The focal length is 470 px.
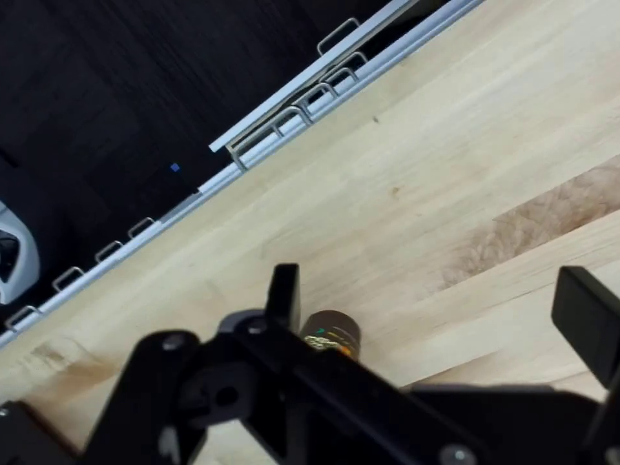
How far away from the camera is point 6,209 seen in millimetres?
1483

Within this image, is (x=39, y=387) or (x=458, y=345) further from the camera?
(x=39, y=387)

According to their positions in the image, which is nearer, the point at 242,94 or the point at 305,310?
the point at 305,310

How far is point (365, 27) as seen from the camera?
0.95m

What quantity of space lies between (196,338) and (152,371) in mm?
15

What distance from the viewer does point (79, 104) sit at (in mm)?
1462

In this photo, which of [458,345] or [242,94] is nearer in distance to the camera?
[458,345]

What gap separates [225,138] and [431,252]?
33.50 inches

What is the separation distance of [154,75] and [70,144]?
1.289ft

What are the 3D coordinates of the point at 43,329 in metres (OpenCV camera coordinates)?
(-0.327, 0.120, 0.606)

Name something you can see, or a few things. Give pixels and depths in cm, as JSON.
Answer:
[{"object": "counter", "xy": [491, 143], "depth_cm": 36.6}, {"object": "brown coffee cup", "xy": [332, 332], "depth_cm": 44.7}]

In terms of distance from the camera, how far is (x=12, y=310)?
5.519 feet

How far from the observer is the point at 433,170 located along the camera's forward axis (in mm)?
388

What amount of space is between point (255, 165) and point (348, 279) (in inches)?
5.47

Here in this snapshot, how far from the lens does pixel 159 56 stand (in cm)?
133.1

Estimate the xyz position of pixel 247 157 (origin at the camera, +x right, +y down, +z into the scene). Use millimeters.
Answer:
(-58, -71, 454)

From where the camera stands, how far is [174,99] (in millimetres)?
1377

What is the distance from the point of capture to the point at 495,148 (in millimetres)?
367
